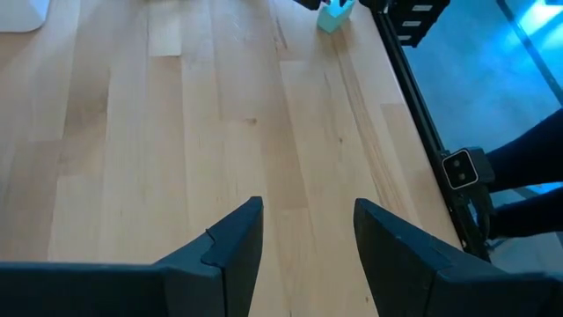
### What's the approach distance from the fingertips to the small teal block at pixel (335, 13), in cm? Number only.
41.3

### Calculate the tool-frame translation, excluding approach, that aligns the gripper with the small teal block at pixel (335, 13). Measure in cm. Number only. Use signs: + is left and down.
-7.1, -12.4

